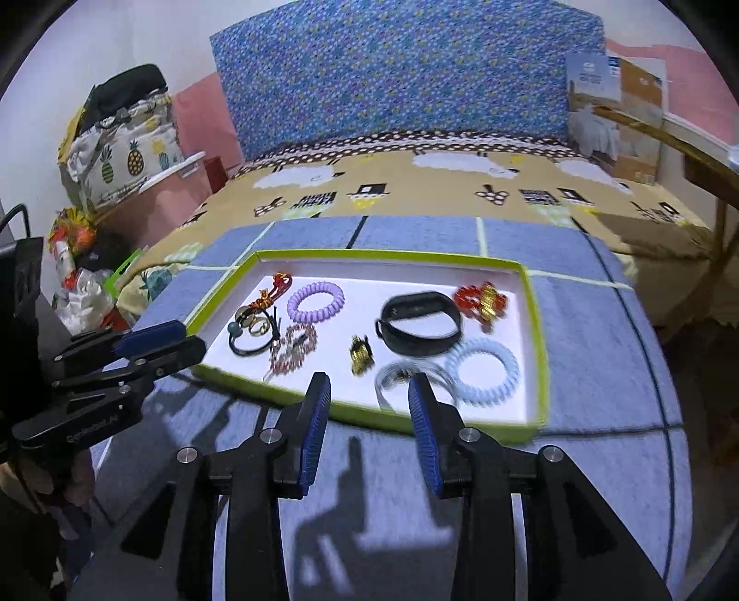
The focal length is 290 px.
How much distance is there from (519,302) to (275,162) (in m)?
1.20

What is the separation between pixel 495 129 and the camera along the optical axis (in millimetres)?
1034

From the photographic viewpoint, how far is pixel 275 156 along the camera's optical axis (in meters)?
1.17

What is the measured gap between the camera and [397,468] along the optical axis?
0.489ft

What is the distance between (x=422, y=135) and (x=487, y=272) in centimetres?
114.3

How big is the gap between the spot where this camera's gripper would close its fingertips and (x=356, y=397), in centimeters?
6.4

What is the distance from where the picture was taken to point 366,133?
1157mm

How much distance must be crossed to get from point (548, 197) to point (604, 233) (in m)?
0.18

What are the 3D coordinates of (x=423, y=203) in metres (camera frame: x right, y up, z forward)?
(0.120, 0.230, 0.573)

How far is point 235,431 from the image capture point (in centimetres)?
17.7

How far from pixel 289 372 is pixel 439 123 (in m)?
1.31

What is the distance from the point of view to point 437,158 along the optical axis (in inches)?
33.16

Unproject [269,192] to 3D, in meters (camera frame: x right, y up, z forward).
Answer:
(-0.300, 0.362, 0.786)

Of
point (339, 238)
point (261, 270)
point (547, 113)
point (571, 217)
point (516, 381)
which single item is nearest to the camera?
point (516, 381)

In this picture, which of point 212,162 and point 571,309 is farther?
point 212,162

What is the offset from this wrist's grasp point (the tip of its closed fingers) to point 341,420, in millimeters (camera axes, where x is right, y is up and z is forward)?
(-18, -35, 45)

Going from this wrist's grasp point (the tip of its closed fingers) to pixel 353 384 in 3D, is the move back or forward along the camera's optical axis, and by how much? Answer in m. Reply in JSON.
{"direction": "forward", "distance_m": 0.067}

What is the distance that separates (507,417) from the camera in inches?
6.25

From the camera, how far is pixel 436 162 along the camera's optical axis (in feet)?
2.66

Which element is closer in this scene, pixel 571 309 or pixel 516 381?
pixel 516 381

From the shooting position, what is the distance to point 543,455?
2.48 inches

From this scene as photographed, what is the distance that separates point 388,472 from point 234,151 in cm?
162.1

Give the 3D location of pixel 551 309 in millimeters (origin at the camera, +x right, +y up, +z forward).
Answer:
(165, 1, 218)

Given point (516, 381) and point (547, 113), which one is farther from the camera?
point (547, 113)

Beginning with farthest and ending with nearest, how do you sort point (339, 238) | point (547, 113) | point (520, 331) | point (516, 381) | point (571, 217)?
point (547, 113) > point (571, 217) > point (339, 238) > point (520, 331) > point (516, 381)

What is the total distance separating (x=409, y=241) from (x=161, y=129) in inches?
44.36

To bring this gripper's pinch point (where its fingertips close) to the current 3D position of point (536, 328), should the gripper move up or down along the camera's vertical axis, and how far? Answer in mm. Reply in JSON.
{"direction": "up", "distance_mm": 24}
